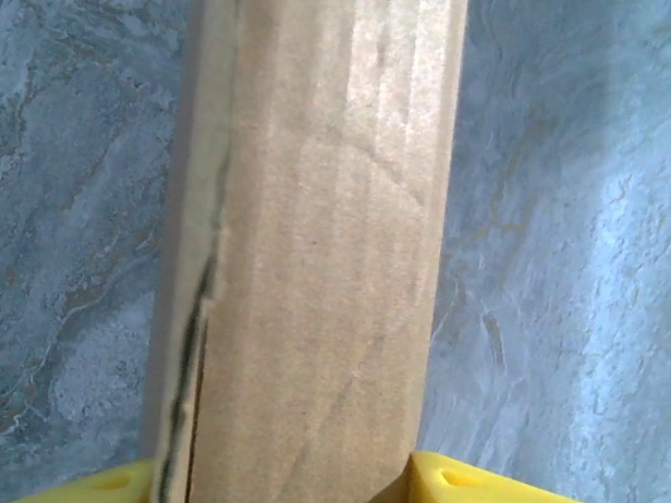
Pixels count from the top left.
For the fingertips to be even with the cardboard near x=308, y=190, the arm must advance 8 mm.
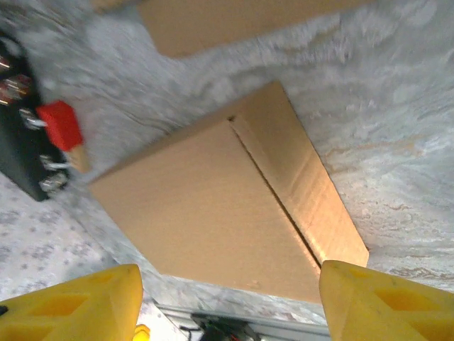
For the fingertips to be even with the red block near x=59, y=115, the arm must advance 275 mm.
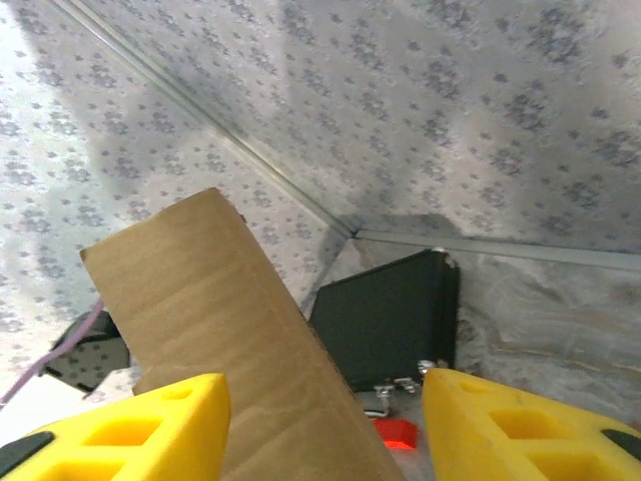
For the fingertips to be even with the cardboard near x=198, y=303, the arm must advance 53 mm.
